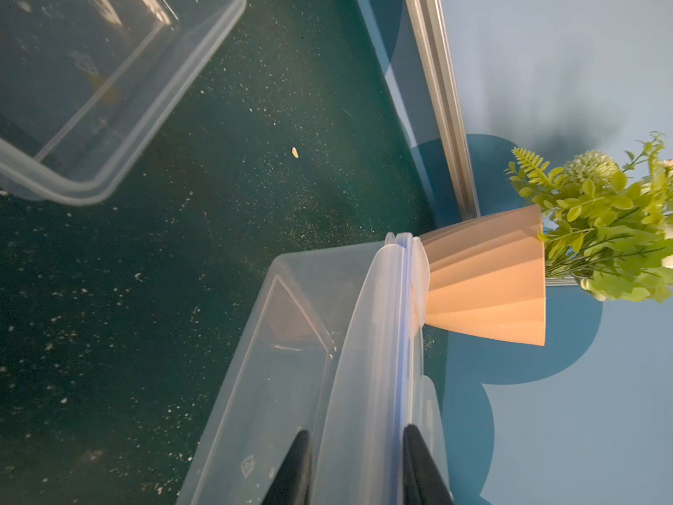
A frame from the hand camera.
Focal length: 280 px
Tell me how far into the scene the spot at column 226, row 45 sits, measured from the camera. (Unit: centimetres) 17.7 cm.
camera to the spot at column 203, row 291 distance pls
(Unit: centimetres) 15.7 cm.
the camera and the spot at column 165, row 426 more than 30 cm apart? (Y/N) N.
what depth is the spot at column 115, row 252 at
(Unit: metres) 0.127 m.
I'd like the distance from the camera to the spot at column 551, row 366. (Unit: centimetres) 54.7 cm.
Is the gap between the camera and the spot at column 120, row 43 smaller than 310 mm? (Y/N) Y.
